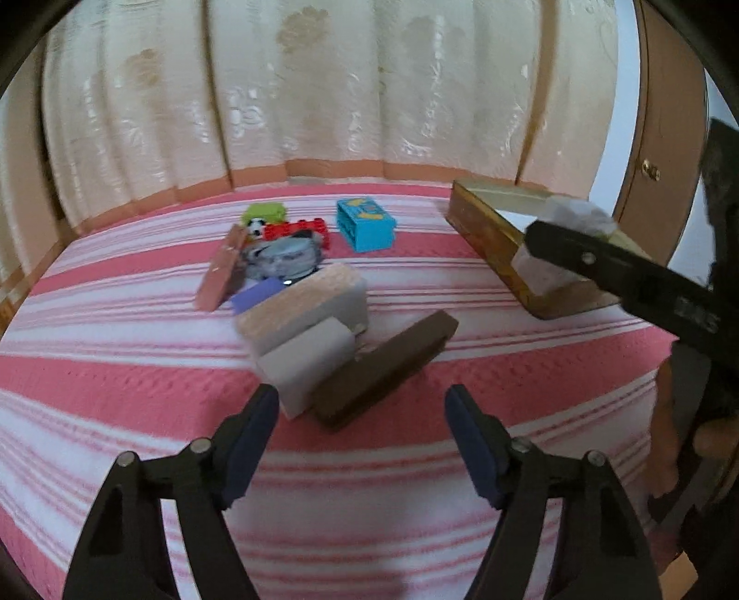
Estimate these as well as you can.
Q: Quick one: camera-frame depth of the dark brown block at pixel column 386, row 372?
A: 0.136 m.
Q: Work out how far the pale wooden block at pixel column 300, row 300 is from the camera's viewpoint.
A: 0.149 m.
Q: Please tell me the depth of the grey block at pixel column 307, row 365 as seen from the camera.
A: 0.126 m.
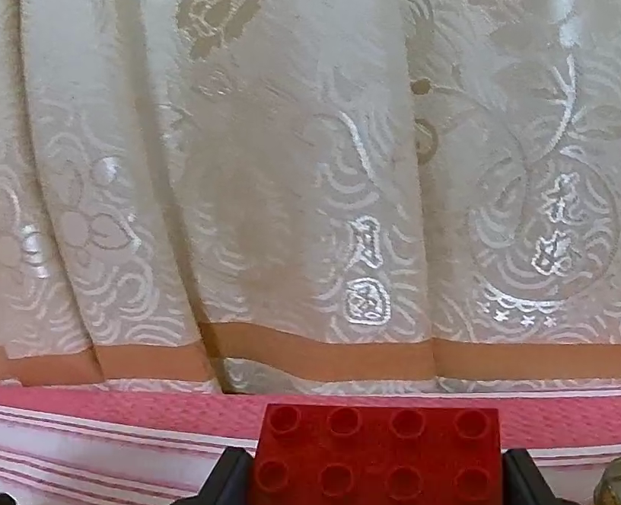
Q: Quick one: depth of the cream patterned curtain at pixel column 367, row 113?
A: 0.239 m.
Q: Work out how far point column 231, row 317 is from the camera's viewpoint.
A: 0.324 m.
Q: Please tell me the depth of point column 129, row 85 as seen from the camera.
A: 0.257 m.
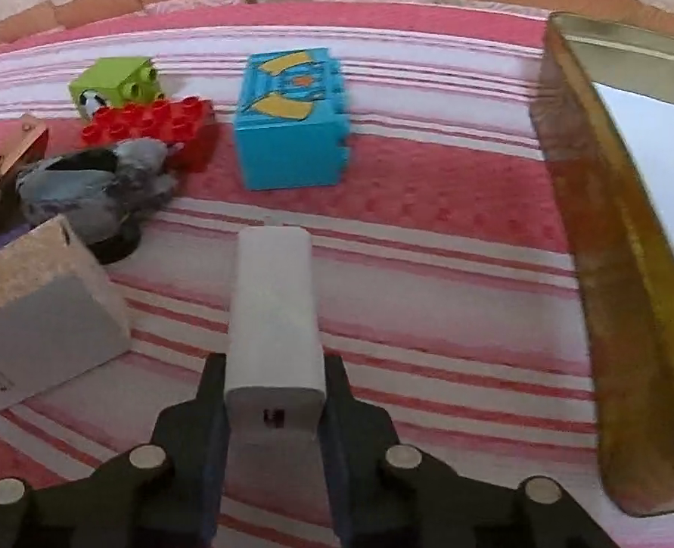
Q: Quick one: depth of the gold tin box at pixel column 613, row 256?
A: 0.121 m.
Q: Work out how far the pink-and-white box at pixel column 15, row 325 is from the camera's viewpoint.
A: 0.109 m.
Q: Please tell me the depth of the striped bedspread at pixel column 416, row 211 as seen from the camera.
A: 0.175 m.
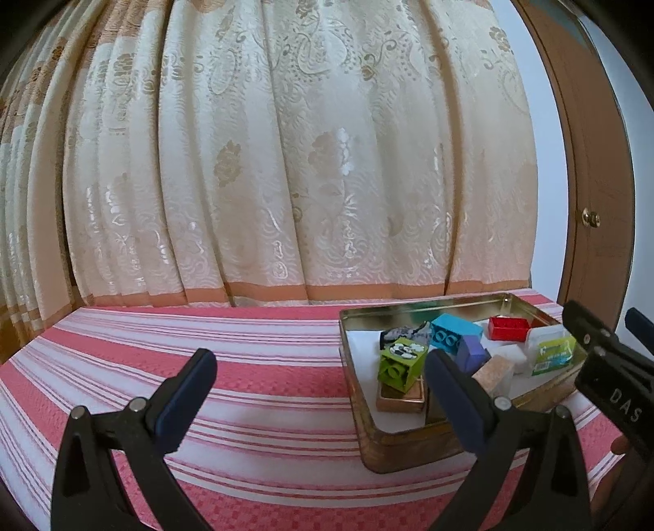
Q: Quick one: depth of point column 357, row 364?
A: 0.269 m.
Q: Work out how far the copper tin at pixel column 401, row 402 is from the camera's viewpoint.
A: 0.192 m.
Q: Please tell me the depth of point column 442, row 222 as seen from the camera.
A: 0.402 m.
